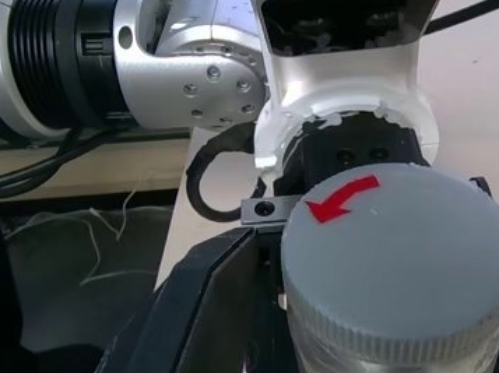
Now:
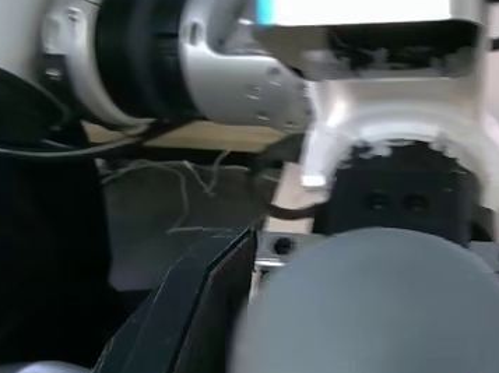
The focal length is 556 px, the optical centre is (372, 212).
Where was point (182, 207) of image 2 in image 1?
[94, 255]
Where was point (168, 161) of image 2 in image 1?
[72, 211]
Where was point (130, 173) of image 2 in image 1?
[32, 229]
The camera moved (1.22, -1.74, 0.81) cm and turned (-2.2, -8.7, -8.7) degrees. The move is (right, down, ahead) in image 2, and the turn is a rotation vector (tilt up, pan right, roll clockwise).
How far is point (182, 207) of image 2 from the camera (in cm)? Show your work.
Match in image 1: (94, 255)
Lens distortion: small
Corrected for the turn = (94, 255) rotated by (2.2, 8.7, 8.7) degrees = (191, 198)
Disparity in x = 191 - 182 = 9 px, too small to triangulate
Estimated depth ~ 114.6 cm
